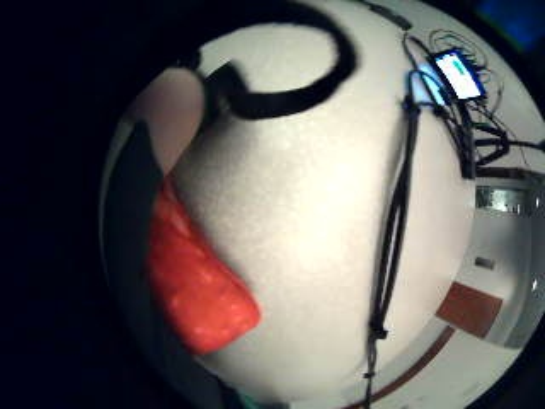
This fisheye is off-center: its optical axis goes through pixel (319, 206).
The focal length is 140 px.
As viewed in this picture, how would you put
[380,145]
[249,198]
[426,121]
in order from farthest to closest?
[426,121], [380,145], [249,198]

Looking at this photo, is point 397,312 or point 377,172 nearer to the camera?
point 377,172

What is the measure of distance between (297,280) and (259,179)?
2.38 inches

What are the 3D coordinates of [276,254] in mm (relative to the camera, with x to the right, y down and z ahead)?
(-23, 26, 69)

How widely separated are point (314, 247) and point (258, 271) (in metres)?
0.035

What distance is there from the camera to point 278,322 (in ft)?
0.238

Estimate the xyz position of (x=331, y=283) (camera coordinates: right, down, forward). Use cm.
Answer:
(0.8, 5.0, 8.1)

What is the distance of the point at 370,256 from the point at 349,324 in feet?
0.231

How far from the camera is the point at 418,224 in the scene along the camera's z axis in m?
0.110

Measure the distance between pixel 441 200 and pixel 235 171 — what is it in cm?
20.5

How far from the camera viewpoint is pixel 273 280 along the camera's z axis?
2.80 inches

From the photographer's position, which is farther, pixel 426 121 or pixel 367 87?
pixel 426 121

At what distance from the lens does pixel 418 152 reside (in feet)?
0.343

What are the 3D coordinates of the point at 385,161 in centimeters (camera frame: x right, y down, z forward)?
(4.7, -3.2, 8.9)

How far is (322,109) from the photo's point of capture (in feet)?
0.233

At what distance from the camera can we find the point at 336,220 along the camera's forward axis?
0.078m

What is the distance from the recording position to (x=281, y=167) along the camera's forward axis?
0.067 m

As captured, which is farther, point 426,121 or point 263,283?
point 426,121

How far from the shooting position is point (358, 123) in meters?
0.079

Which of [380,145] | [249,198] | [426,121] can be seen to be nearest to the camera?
[249,198]

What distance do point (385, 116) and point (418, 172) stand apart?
0.058 m

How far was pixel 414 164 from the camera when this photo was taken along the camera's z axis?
0.338 feet

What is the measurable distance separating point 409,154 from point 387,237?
66mm
